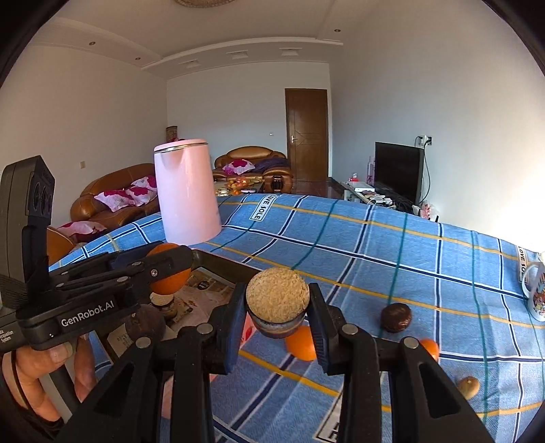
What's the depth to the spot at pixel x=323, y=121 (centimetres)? The camera is 386.0 cm from the spot at pixel x=323, y=121.
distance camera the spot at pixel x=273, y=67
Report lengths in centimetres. 327.9 cm, roughly.
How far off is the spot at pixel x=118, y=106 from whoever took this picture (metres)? Looks like 2.158 m.
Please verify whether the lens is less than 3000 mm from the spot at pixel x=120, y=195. yes
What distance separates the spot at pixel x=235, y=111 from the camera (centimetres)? 367.6 cm from the camera.
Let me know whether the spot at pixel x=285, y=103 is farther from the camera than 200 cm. yes
